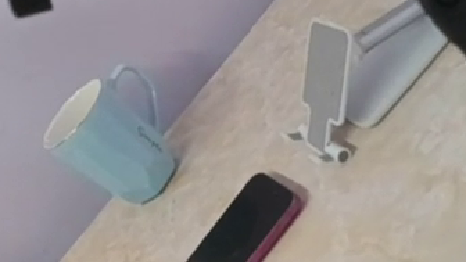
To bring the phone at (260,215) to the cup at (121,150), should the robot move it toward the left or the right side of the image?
left
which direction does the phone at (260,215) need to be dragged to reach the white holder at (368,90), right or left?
right
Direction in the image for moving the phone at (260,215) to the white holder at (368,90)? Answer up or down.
up
